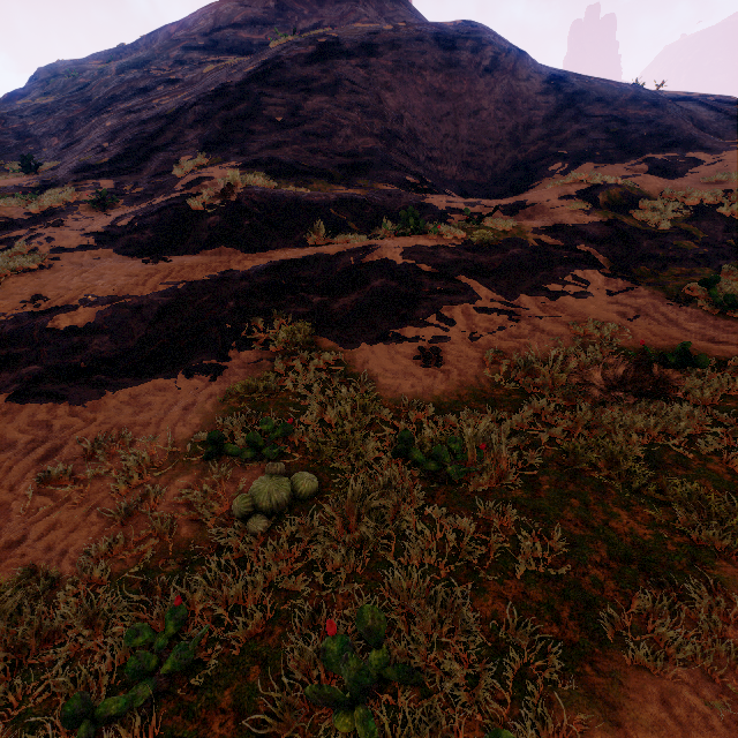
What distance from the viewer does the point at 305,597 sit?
225 cm

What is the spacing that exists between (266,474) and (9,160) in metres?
21.8

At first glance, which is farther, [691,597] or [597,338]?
[597,338]

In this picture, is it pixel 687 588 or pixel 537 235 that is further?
pixel 537 235

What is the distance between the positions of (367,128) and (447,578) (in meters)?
13.6

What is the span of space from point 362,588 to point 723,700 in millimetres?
1700

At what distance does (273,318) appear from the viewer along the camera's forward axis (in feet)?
18.9

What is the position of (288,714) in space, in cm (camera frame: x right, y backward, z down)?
(-36, -167, 156)

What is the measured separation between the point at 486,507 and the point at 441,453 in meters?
0.56

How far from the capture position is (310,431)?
3.80 m

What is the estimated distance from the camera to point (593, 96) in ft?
49.6

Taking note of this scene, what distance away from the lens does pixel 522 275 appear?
6.77 m

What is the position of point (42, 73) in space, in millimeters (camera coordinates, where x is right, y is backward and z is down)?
(-22356, -25234, -20227)

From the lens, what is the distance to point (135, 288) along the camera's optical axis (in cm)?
611

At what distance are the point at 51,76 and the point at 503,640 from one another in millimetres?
37444

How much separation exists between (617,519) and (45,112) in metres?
27.6

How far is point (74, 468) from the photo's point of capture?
12.4 feet

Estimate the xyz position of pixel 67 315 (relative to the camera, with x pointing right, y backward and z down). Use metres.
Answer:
(-4.60, -5.63, -0.82)

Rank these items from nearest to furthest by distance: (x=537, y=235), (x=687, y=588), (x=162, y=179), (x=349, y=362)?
(x=687, y=588) → (x=349, y=362) → (x=537, y=235) → (x=162, y=179)

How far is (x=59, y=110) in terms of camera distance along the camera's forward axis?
18.4 metres

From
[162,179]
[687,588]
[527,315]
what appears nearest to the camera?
[687,588]

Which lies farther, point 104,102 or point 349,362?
point 104,102

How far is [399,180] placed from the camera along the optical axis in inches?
432
